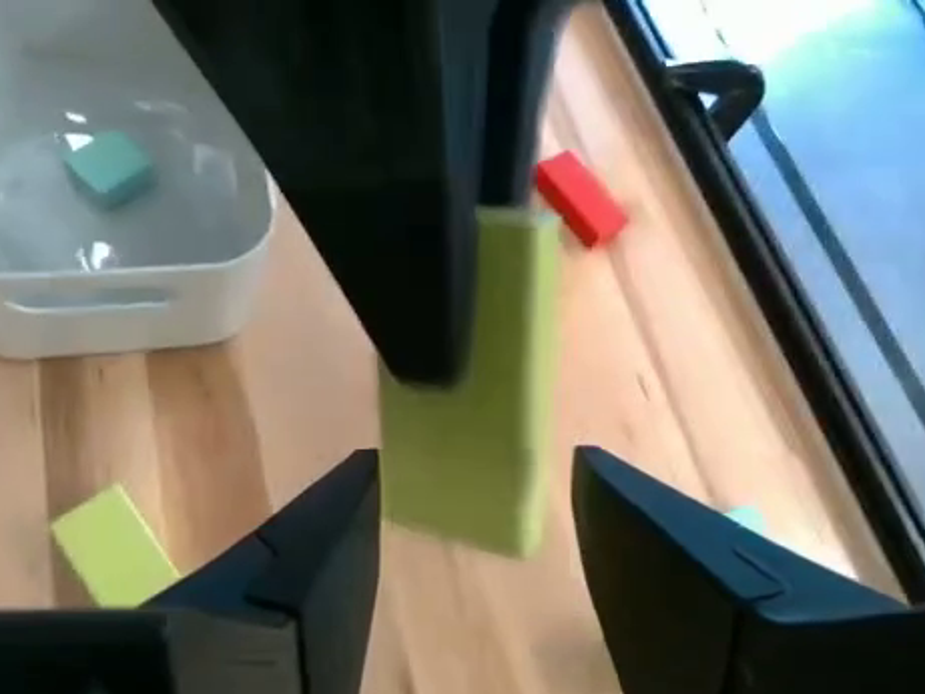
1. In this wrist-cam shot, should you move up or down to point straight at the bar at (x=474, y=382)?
Up, toward the bar at (x=474, y=382).
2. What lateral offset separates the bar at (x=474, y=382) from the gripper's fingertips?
Should be 0.2 centimetres left.
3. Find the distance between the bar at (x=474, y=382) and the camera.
It's 10.3 centimetres away.
